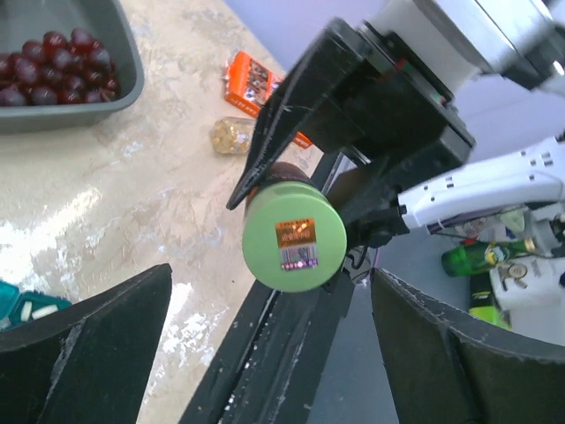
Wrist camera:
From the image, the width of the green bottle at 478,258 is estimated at 2.2 in.
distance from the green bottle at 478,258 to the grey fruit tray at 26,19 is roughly 34.0 in
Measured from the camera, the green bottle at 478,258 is 29.8 in away.
